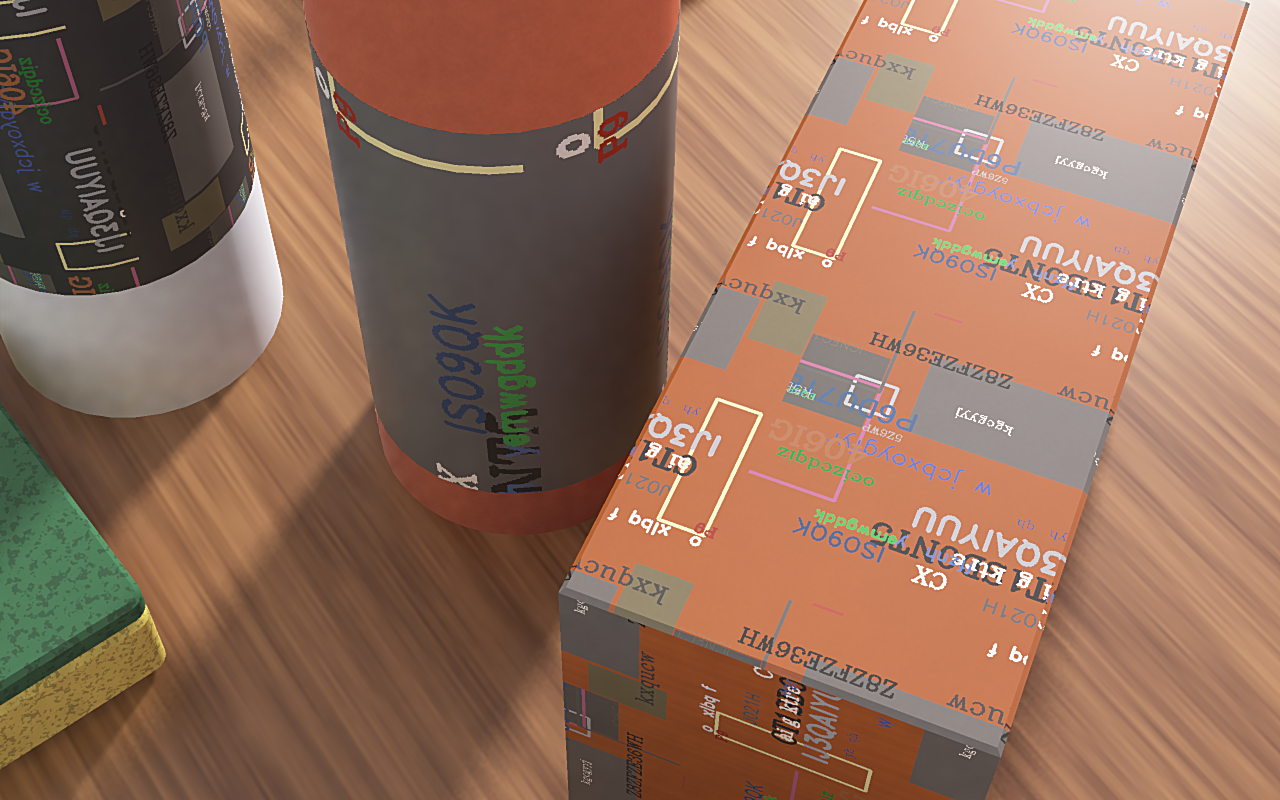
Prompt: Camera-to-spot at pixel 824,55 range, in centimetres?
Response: About 45.3 centimeters.

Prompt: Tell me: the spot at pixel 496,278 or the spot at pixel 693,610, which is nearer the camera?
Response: The spot at pixel 693,610.

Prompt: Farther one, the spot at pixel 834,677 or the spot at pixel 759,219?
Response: The spot at pixel 759,219.

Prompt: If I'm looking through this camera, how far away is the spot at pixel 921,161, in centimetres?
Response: About 30.1 centimeters.

